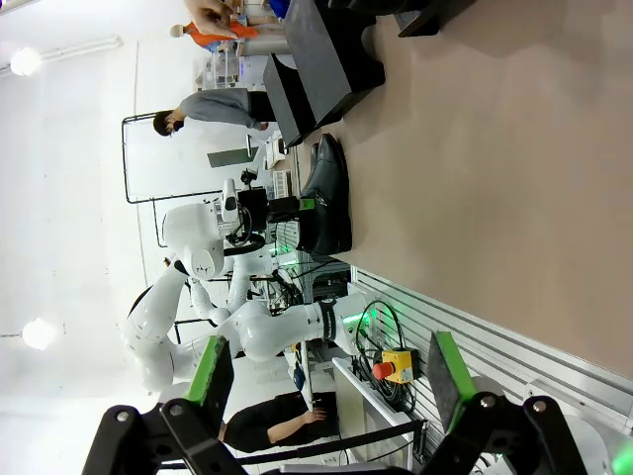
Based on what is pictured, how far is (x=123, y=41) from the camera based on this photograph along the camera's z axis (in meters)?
4.590

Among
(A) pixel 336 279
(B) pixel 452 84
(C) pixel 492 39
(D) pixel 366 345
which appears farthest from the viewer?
(A) pixel 336 279

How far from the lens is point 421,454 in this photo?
29.05 inches

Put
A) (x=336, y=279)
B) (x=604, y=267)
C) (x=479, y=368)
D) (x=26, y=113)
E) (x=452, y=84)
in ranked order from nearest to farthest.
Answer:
(x=604, y=267) → (x=452, y=84) → (x=479, y=368) → (x=336, y=279) → (x=26, y=113)

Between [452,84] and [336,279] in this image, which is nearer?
[452,84]

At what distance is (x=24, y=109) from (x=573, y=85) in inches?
257.83

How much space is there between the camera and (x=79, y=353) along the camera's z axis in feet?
14.081

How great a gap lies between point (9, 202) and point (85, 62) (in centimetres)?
251.9

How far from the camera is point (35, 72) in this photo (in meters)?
4.066

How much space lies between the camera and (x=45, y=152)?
4.245 m

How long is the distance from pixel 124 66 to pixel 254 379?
5.009m

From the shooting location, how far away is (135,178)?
4578mm

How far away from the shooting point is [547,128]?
0.253 meters

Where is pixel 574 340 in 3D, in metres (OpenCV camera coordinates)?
(0.219, 0.082, 0.243)

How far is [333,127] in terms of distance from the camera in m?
0.807

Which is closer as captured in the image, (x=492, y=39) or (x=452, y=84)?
(x=492, y=39)

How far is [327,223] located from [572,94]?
567mm

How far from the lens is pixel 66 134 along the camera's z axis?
4.359 metres

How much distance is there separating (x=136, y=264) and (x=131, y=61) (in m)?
3.224

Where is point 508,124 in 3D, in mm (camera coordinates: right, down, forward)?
(184, -116, 298)

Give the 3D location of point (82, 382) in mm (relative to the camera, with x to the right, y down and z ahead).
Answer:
(-3485, 2039, 4237)

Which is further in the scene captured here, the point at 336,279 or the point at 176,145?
the point at 176,145

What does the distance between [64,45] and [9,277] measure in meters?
3.738
